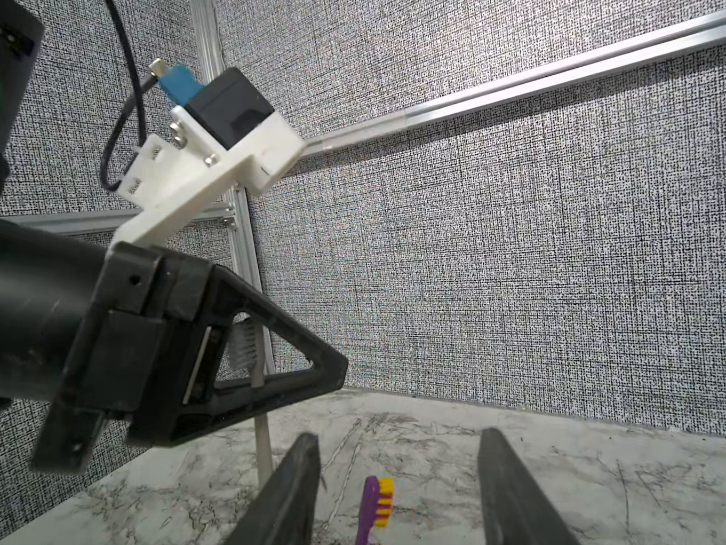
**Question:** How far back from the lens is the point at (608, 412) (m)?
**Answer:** 0.50 meters

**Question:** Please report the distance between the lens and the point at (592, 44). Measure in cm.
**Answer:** 43 centimeters

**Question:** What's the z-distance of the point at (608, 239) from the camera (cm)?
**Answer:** 47 centimeters

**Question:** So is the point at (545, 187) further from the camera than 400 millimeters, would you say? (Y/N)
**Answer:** Y

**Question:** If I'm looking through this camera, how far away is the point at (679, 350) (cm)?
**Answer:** 44 centimeters

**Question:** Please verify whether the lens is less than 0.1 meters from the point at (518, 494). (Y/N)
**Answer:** Y

